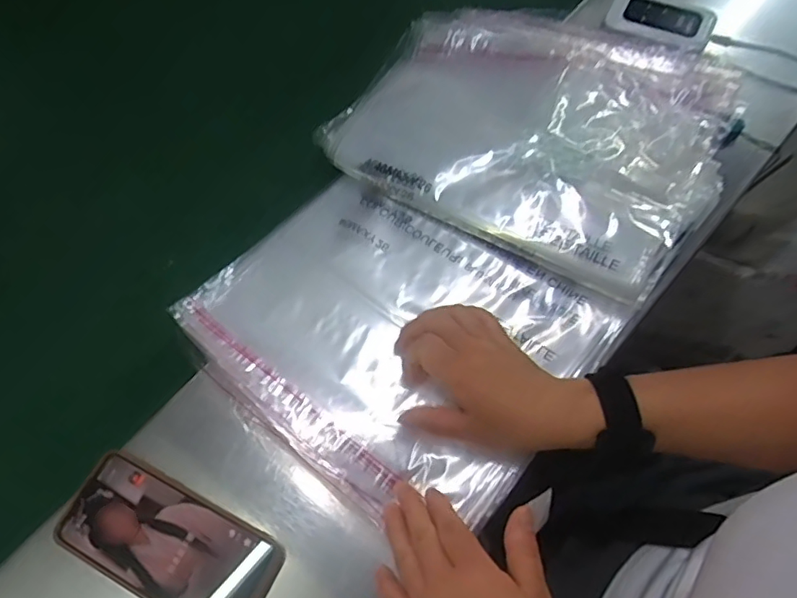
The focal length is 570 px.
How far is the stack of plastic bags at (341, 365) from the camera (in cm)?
46.0
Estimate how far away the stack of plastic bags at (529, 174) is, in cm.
51.3
